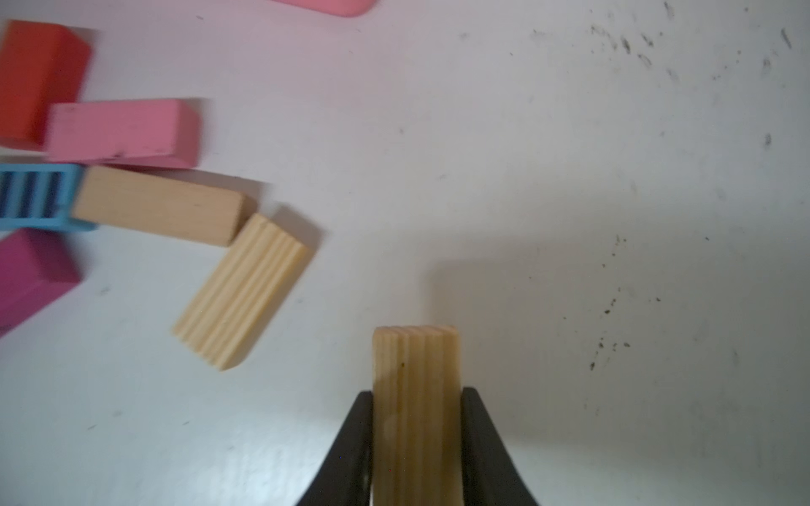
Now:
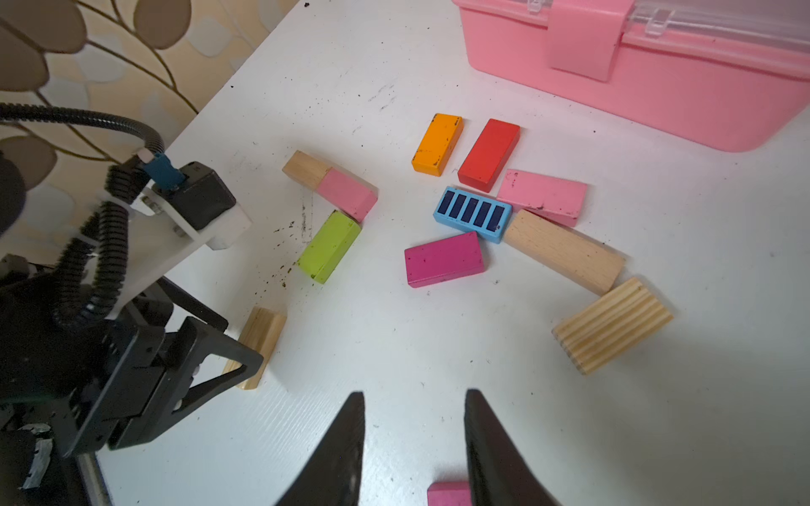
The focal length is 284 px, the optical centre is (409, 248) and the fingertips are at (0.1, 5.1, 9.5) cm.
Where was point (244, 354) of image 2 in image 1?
out of view
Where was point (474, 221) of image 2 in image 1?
[17, 211]
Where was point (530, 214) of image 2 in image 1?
[110, 170]
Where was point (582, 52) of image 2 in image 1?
out of view
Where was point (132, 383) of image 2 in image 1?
out of view
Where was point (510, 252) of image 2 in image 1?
[116, 235]
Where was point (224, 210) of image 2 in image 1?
out of view
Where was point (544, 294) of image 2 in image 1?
[173, 277]
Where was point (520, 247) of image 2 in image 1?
[116, 224]
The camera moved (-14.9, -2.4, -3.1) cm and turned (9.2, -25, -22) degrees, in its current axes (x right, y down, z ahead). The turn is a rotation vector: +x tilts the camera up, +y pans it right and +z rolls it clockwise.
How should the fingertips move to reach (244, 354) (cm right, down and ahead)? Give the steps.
Same point in image 1: out of view, so can't triangulate
Depth by eye ≈ 21.7 cm
Right of the camera ≈ -12.7 cm
Down from the camera ≈ 7.6 cm
From the fingertips = (right, down, depth) − fingertips = (-12.7, 7.6, 21.7) − (0.1, 5.1, 9.5) = (-12.8, 2.5, 12.2) cm
Would the fingertips close on that exact spot? no
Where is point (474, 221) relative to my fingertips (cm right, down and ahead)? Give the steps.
Same point in image 1: (17, 211)
Lens distortion: small
Corrected for the turn = (17, 211) rotated by (-9.2, 25, 22) degrees = (273, 184)
Parallax in x = 273 − 474 = -201 px
Pixels from centre = 273 − 409 = -136 px
Depth = (focal length × move right − pixels from centre × move ahead) ÷ parallax = (284 × (-14.9) − (-136) × (-3.1)) ÷ (-201) = (-4231.6 − 421.6) ÷ (-201) = -4653.2 ÷ (-201) = 23.2 cm
Right of the camera = (x − centre x) × depth ÷ focal length = (474 − 409) × 23.2 ÷ 284 = 5.3 cm
Down from the camera = (y − centre y) × depth ÷ focal length = (221 − 248) × 23.2 ÷ 284 = -2.2 cm
From the fingertips = (right, down, depth) − fingertips = (5.3, -2.2, 23.2) − (0.1, 5.1, 9.5) = (5.2, -7.3, 13.7) cm
Would the fingertips close on that exact spot? no
